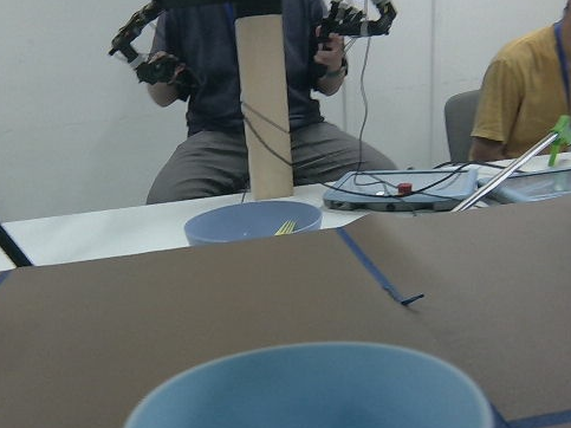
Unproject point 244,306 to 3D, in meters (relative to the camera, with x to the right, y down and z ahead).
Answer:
(-0.037, 0.084, 0.491)

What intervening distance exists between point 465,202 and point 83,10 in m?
1.91

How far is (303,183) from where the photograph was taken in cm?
145.2

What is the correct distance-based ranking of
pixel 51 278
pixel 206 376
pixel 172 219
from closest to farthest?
pixel 206 376 < pixel 51 278 < pixel 172 219

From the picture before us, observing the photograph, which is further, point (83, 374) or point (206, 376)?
point (83, 374)

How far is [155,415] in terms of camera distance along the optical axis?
169mm

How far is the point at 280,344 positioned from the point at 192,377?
241 mm

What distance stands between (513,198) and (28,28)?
6.715 ft

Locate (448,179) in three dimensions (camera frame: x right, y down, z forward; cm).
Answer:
(34.0, -7.2, 116.1)

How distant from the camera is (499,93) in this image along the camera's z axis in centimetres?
168.7

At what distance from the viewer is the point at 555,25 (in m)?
1.68

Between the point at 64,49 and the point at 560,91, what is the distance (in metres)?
1.88

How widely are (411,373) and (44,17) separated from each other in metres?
2.46

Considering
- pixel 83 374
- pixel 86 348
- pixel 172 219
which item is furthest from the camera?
pixel 172 219

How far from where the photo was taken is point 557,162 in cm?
137.6

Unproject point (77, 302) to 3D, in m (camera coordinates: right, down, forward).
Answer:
(-0.205, 0.087, 0.535)

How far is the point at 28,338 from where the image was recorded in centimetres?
46.4

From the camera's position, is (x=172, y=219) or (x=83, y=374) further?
(x=172, y=219)

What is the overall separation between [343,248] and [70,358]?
309 mm

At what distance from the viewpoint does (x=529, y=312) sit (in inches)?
17.13

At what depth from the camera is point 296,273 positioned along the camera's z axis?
0.55m

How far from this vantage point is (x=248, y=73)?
1.21 meters

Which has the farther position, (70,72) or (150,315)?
(70,72)
